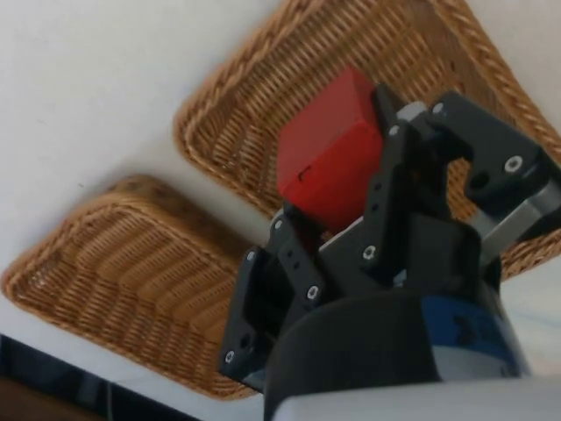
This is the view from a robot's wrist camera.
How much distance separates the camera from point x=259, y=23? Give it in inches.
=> ~14.1 inches
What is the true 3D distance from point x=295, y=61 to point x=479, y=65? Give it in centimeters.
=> ~11.9 centimeters
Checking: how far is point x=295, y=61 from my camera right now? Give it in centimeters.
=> ~36.5 centimeters
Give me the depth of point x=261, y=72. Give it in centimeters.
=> ~37.1 centimeters
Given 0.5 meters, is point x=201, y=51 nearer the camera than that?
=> yes
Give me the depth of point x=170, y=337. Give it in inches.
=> ~23.3 inches
